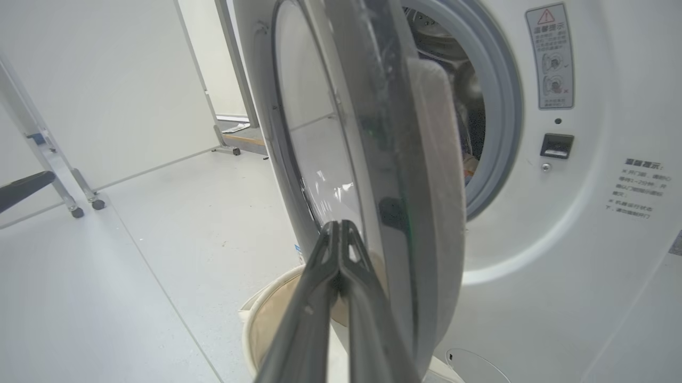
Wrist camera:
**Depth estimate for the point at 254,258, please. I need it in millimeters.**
I'd say 811 millimeters.

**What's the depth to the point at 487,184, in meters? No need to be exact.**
It's roughly 0.27 meters from the lens.

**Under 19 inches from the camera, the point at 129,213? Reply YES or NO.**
NO

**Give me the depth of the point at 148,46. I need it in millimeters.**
The camera is 1333 millimeters from the point at 148,46.

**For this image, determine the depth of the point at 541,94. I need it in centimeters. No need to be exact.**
I'd say 21 centimeters.

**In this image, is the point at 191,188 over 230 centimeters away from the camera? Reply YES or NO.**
NO

